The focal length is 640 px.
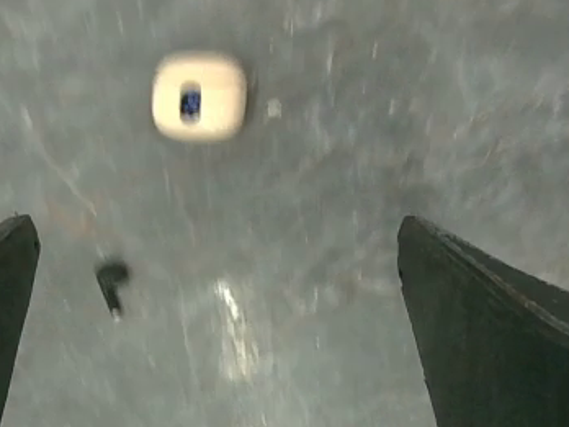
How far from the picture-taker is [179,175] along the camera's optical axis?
364 mm

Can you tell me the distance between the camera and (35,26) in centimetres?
39.3

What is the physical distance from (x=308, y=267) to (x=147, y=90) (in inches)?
5.52

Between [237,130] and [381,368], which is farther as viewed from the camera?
[237,130]

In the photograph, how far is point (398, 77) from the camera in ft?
1.117

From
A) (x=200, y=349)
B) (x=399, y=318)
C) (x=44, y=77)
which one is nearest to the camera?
(x=399, y=318)

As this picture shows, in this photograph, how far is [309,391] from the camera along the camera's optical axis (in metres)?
0.340

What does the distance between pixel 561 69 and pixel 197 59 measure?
0.187 meters

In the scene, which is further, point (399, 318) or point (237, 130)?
point (237, 130)

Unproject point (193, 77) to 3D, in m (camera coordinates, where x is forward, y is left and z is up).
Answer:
(0.340, 0.050, 0.074)

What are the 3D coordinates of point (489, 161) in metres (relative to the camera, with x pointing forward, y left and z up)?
(0.328, -0.102, 0.027)

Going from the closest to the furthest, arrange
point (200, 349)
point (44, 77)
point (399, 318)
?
point (399, 318) < point (200, 349) < point (44, 77)

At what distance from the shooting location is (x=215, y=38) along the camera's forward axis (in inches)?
14.37

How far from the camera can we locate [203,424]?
351mm

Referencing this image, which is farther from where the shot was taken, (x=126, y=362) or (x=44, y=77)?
(x=44, y=77)

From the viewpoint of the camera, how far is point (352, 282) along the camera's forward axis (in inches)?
13.35

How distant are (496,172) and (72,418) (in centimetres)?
26.8

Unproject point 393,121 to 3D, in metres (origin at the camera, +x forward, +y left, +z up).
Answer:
(0.339, -0.056, 0.049)

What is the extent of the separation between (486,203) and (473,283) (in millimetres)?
228

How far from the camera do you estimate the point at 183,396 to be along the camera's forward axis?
0.355 meters

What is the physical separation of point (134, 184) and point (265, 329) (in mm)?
112

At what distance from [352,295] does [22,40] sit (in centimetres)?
26.3

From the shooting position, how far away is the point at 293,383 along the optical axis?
343mm
